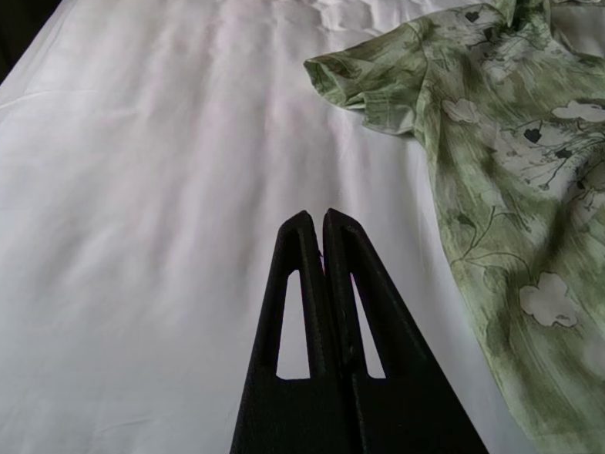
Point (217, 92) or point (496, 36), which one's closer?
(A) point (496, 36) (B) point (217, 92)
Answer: B
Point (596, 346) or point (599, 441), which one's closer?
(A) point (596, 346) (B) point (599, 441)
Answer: B
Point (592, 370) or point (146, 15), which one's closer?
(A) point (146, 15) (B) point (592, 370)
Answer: B
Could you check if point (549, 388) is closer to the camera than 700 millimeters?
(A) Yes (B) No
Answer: A
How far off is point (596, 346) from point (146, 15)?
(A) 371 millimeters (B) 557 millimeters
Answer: B
